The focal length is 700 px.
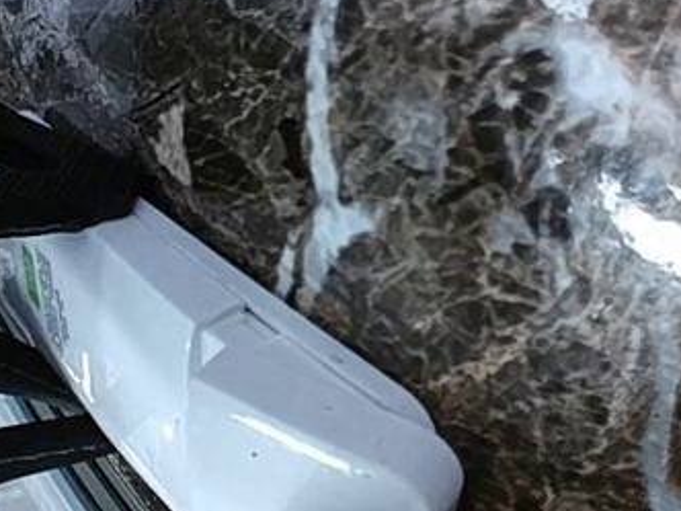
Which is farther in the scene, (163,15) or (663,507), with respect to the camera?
(163,15)

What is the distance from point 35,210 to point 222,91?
0.040 m

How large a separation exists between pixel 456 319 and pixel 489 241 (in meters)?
0.012

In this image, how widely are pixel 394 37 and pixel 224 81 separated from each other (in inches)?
1.39

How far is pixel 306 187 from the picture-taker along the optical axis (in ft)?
0.317

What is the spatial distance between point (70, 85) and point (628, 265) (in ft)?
0.414

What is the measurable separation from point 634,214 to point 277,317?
5.6 cm

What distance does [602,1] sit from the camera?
0.059 metres

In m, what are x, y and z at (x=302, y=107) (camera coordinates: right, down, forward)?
(-0.005, -0.020, 0.093)

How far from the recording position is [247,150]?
0.104 metres

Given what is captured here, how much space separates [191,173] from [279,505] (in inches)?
2.27

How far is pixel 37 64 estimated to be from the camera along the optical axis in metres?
0.158

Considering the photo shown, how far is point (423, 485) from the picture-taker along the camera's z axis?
8.0 centimetres

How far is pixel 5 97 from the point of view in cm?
18.4

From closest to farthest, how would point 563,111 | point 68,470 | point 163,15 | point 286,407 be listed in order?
1. point 563,111
2. point 286,407
3. point 163,15
4. point 68,470

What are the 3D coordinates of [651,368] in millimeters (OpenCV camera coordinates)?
(32, 12, 66)

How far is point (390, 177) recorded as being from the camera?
85 mm

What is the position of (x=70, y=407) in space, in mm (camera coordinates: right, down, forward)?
(-70, 40, 171)

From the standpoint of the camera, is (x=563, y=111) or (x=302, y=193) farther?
(x=302, y=193)

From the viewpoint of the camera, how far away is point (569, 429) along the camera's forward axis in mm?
76

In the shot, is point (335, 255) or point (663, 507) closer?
point (663, 507)

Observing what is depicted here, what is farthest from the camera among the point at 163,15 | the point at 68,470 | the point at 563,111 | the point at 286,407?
the point at 68,470

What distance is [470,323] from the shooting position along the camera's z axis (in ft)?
0.271
